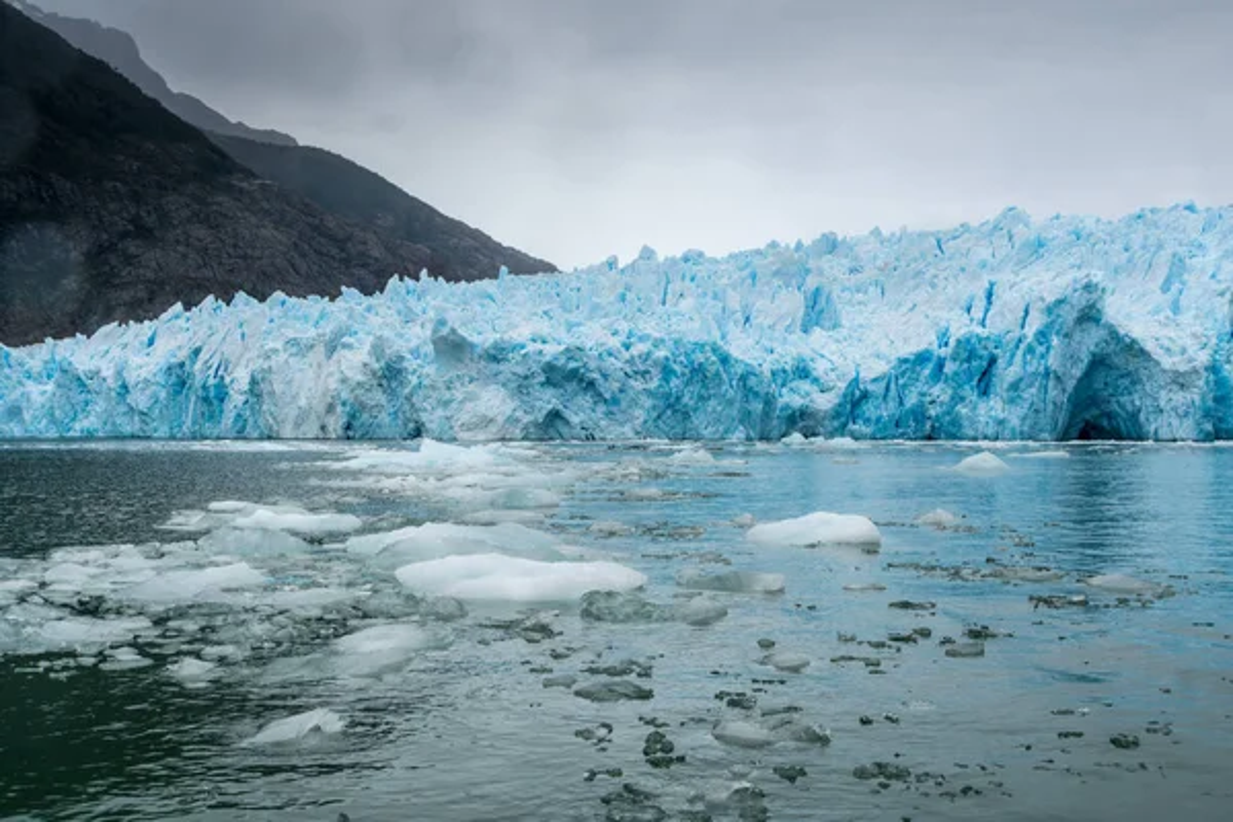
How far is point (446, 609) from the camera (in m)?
8.539
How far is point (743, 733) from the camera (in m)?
5.434
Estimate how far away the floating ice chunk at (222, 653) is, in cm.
719.5
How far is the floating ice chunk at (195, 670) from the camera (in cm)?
670.3
